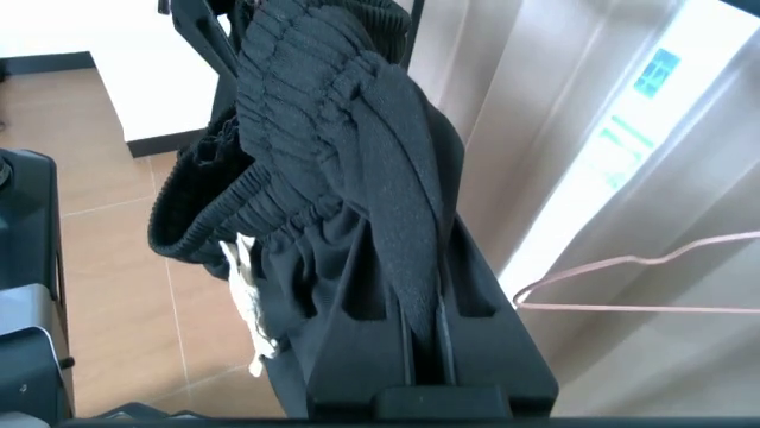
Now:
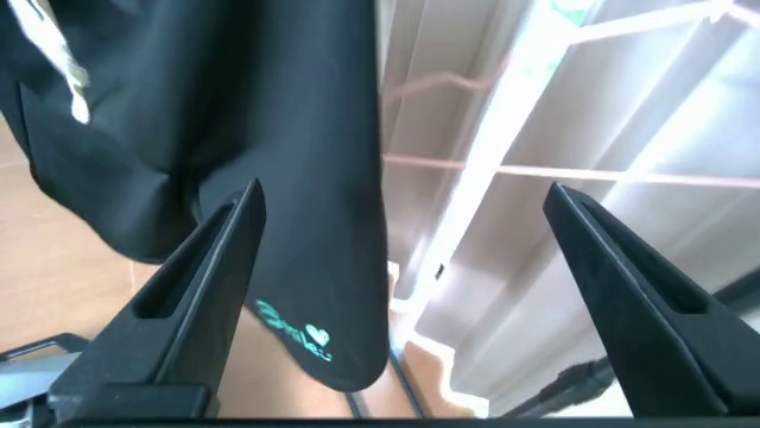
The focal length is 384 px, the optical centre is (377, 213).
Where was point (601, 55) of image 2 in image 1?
[678, 158]
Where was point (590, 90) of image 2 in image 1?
[665, 188]
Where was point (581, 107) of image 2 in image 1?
[655, 201]
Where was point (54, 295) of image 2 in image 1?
[103, 354]
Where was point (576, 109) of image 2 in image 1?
[649, 202]
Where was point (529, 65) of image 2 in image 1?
[597, 155]
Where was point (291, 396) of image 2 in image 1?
out of view
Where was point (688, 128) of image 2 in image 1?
out of view
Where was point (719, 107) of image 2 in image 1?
out of view
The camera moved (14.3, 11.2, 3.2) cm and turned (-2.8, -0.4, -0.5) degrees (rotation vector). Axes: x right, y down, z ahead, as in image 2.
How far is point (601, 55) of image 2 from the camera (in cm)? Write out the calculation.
Same point in image 1: (678, 158)
Lens distortion: small
With the camera's turn undone = (678, 158) rotated by (2.8, 0.4, 0.5) degrees = (685, 141)
Parallax in y = 141 − 55 = 86 px
Pixels from centre = 141 − 213 = -72 px
Depth = (focal length × move down − pixels from centre × move ahead) ÷ parallax = (384 × 11.2 − (-72) × 3.2) ÷ 86 = (4300.8 − (-230.4)) ÷ 86 = 4531.2 ÷ 86 = 52.7 cm
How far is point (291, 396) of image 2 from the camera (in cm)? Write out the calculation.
Same point in image 1: out of view, so can't triangulate
Estimated depth ≈ 100.9 cm
